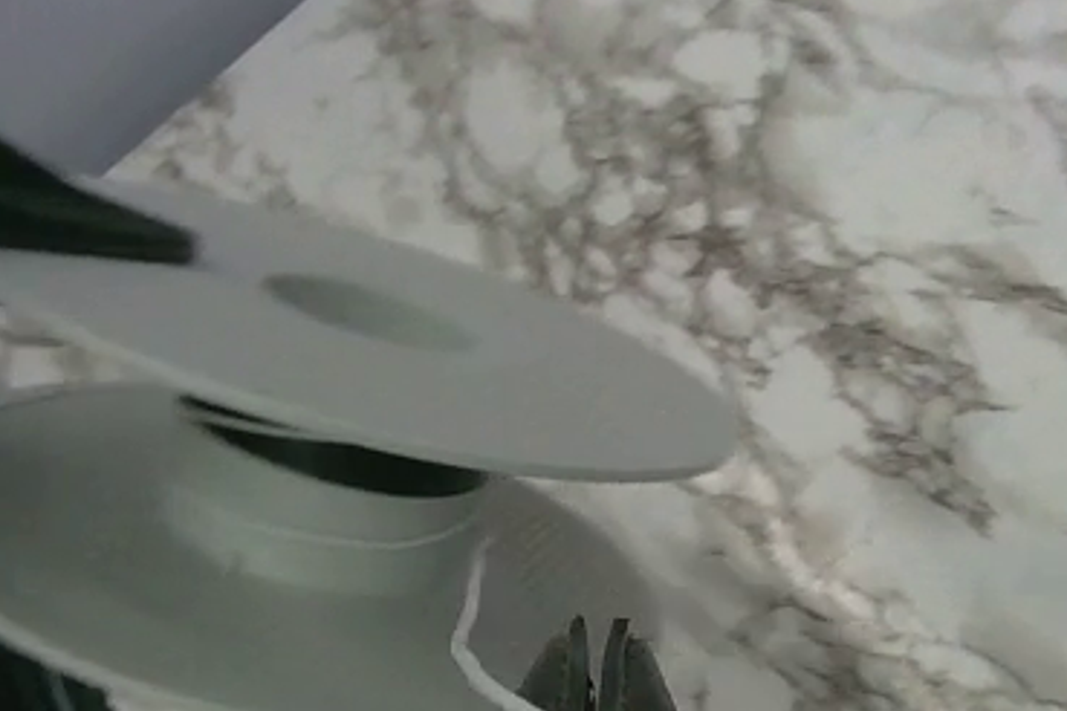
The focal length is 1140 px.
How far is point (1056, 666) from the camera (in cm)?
43.8
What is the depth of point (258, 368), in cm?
21.4
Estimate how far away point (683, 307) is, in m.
0.548
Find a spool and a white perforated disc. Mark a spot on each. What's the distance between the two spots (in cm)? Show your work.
Spool: pixel (232, 539), depth: about 27.1 cm
White perforated disc: pixel (348, 336), depth: about 25.0 cm
Offset across the image: about 5.6 cm
Depth offset = 27.1 - 25.0 = 2.1 cm
Straight-line distance = sqrt(offset across the image^2 + depth offset^2) = sqrt(5.6^2 + 2.1^2) = 6.0 cm
